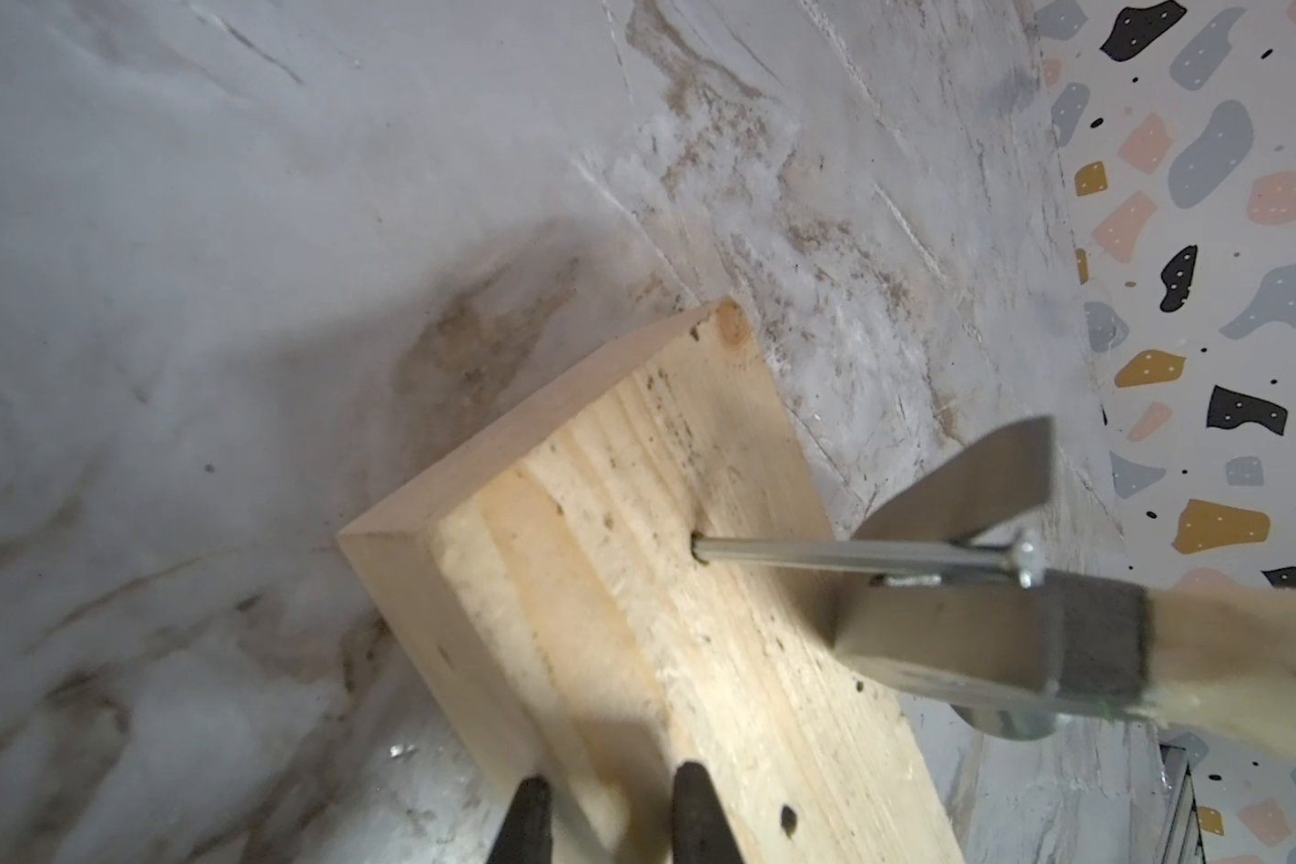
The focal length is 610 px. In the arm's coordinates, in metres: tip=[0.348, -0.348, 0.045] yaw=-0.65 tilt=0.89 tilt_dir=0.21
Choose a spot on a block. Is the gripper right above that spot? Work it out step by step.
Block: pixel (608, 660)
Going straight down, the gripper lands at: (588, 809)
Error right in the image: about -0.004 m
Error up in the image: about 0.022 m
Image right, in the arm's axes = (cos(yaw), sin(yaw)) = (cos(-0.65), sin(-0.65)) = (0.796, -0.605)
Image up, in the arm's axes = (-sin(yaw), cos(yaw)) = (0.605, 0.796)
Move = error right * image right + error up * image up = -0.004 * (0.796, -0.605) + 0.022 * (0.605, 0.796) = (0.010, 0.020) m
New position = tip + move = (0.348, -0.348) + (0.010, 0.020) = (0.358, -0.328) m
Distance to move = sqrt(0.010^2 + 0.020^2) = 0.022 m
Lined up (within 0.02 m)? 0.022 >= 0.02, so no
